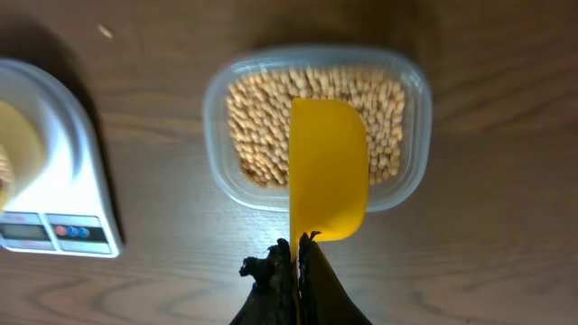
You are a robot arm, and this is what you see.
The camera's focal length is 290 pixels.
[request] Would you say pixel 550,164 is behind pixel 230,274, depth-wise, from the camera's view?
[reply] No
